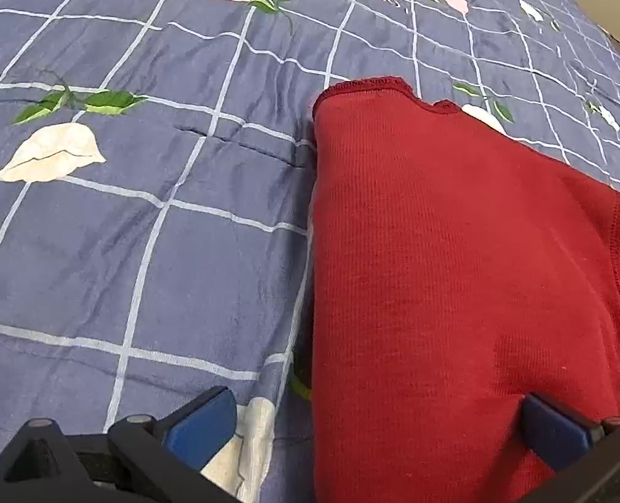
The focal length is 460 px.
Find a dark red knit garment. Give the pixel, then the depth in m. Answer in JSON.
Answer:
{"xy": [461, 276], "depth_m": 0.156}

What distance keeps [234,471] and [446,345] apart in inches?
3.28

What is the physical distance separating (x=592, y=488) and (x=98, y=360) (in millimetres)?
152

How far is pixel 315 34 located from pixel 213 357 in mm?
253

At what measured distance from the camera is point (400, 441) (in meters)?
0.127

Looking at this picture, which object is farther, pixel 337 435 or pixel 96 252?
pixel 96 252

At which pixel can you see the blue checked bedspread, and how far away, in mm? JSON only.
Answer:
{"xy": [98, 226], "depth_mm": 176}

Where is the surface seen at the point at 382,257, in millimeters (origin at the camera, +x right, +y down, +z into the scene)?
(25, 2, 161)

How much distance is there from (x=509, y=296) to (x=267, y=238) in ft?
0.342

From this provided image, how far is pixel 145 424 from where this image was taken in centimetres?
9.8

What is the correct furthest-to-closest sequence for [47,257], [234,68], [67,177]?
1. [234,68]
2. [67,177]
3. [47,257]

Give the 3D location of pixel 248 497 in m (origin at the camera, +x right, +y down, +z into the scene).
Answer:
(-0.023, 0.081, 0.136)

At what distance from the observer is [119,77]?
0.225 metres

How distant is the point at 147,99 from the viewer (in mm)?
222

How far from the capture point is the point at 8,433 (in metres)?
0.123

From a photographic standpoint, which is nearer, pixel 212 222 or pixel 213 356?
pixel 213 356

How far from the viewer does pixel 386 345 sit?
143 millimetres

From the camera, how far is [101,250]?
0.561ft

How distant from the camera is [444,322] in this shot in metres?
0.145
